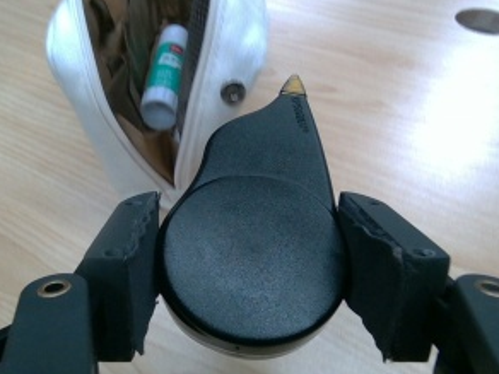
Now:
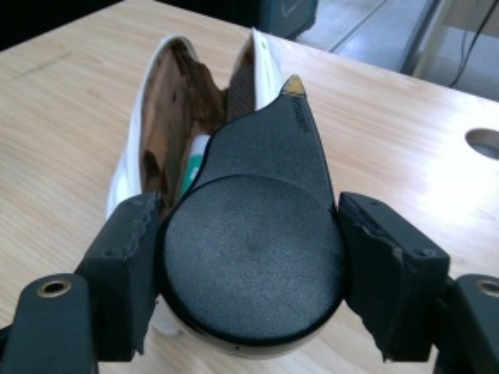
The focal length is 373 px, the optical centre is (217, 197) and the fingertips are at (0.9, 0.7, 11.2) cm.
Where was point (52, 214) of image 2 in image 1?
[14, 116]
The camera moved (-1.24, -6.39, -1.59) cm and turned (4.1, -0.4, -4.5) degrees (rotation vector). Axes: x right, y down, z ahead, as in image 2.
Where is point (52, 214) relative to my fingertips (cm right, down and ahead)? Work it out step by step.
In image 1: (14, 116)
Lens distortion: small
Corrected for the turn = (14, 116) rotated by (-4.1, 0.4, 4.5) degrees = (26, 129)
Parallax in y = 129 - 214 = -85 px
Pixels from centre = 129 - 197 = -68 px
Depth = (focal length * move down - pixels from centre * move ahead) / parallax = (373 * (-6.39) - (-68) * (-1.59)) / (-85) = (-2383.47 - 108.12) / (-85) = -2491.59 / (-85) = 29.3 cm
Right of the camera = (x - centre x) * depth / focal length = (52 - 217) * 29.3 / 373 = -13.0 cm
Down from the camera = (y - centre y) * depth / focal length = (214 - 197) * 29.3 / 373 = 1.3 cm
Offset = (right, down, depth) - fingertips = (-13.0, 1.3, 29.3) - (0.9, 0.7, 11.2) = (-13.9, 0.6, 18.1) cm
If I closed now, would that point be between the fingertips? no
